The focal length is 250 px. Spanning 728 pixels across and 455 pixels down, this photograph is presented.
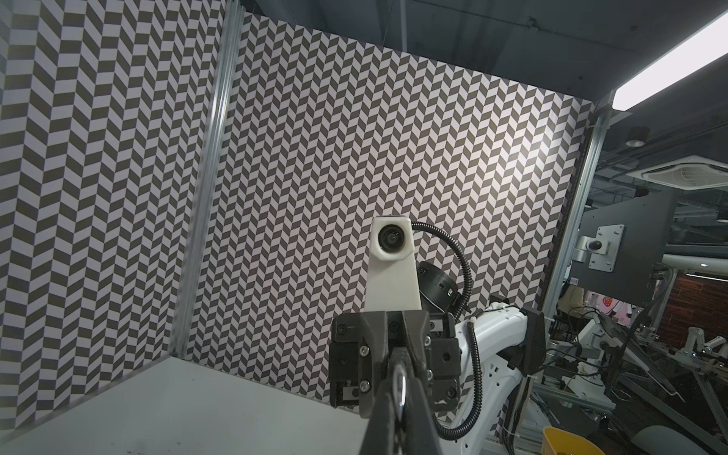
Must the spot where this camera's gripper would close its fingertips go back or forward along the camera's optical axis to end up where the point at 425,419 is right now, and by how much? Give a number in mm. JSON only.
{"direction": "back", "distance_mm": 25}

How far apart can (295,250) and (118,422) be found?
479mm

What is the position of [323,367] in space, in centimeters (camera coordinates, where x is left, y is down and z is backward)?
(21.2, 33.7, -77.5)

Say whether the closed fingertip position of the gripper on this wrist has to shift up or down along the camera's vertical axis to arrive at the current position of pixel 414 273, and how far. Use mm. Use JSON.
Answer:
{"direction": "up", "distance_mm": 32}

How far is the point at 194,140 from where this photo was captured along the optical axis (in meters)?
0.677

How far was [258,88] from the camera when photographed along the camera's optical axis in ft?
2.341

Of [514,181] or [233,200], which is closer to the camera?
[514,181]

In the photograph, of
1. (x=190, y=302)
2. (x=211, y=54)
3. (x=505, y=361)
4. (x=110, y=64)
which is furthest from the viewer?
(x=190, y=302)

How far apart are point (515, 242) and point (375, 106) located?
52.3 centimetres

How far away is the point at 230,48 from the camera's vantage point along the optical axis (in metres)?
0.689

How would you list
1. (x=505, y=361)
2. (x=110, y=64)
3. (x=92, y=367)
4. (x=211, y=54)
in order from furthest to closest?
(x=211, y=54), (x=92, y=367), (x=110, y=64), (x=505, y=361)

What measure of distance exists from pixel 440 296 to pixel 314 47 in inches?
29.53

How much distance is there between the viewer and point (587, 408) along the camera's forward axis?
42.70 inches

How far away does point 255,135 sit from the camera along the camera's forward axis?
0.727 metres

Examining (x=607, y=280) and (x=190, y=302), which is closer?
(x=607, y=280)

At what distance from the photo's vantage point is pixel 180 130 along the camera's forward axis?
0.633 meters

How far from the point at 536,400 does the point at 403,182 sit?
0.973m

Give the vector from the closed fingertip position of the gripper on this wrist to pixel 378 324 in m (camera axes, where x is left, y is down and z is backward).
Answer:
(0.009, 0.000, -0.091)

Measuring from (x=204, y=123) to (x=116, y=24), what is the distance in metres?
0.235

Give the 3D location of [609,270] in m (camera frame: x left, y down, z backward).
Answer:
(-0.539, 0.043, -0.639)

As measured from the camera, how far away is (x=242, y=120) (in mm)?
724

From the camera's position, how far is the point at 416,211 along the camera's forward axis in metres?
0.723

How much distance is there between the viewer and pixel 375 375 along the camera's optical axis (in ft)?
0.535

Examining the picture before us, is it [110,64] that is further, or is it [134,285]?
[134,285]

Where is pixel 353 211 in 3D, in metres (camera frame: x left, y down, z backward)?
(0.111, -0.104, -0.733)

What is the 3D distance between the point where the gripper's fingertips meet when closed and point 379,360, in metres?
0.070

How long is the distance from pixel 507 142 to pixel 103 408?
1098mm
